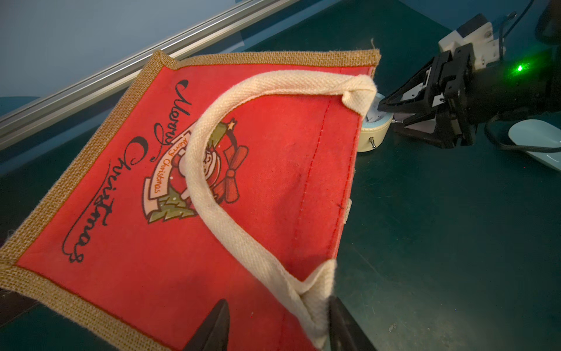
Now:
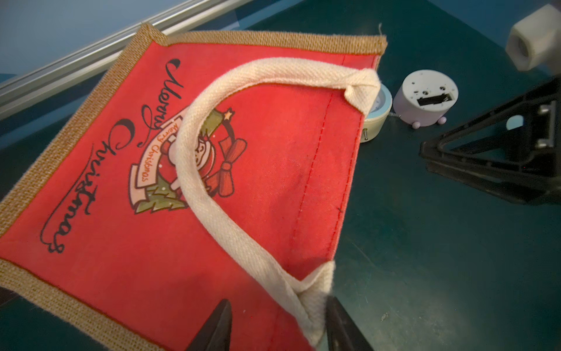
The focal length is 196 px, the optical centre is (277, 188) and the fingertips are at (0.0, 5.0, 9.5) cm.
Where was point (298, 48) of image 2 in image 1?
[297, 64]
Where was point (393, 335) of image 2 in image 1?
[401, 347]
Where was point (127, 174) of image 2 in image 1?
[141, 186]
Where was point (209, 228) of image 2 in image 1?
[216, 234]
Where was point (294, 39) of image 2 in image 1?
[293, 57]
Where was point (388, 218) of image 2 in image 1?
[393, 227]
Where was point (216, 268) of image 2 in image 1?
[224, 272]
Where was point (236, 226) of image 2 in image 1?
[242, 231]
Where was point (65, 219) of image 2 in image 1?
[85, 230]
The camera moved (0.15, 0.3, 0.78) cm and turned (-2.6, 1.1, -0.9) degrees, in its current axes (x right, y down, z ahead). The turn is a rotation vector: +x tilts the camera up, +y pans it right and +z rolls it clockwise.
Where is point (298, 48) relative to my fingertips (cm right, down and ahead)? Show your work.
In image 1: (297, 64)
Lens distortion: small
Corrected for the turn = (297, 64) rotated by (2.6, -1.1, 0.9) degrees = (296, 52)
Disparity in y = 52 − 48 = 4 px, too small to triangulate
Estimated depth ≈ 16.9 cm
Right of the camera ≈ 1.8 cm
Down from the camera ≈ -11.3 cm
Offset = (right, down, depth) − fingertips = (1.8, -11.3, 16.9) − (0.0, 5.0, 9.5) = (1.8, -16.3, 7.4) cm
Is that point where the fingertips would close? no
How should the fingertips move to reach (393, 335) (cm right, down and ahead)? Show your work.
In image 1: (401, 347)
Lens distortion: small
Corrected for the turn = (401, 347) rotated by (2.6, -1.1, 0.9) degrees = (389, 333)
Disparity in x = 389 − 393 = -4 px, too small to triangulate
Estimated depth ≈ 23.7 cm
Right of the camera ≈ 14.1 cm
Down from the camera ≈ 16.6 cm
Offset = (right, down, depth) − fingertips = (14.1, 16.6, 23.7) − (0.0, 5.0, 9.5) = (14.1, 11.6, 14.2) cm
Is that point where the fingertips would close? no
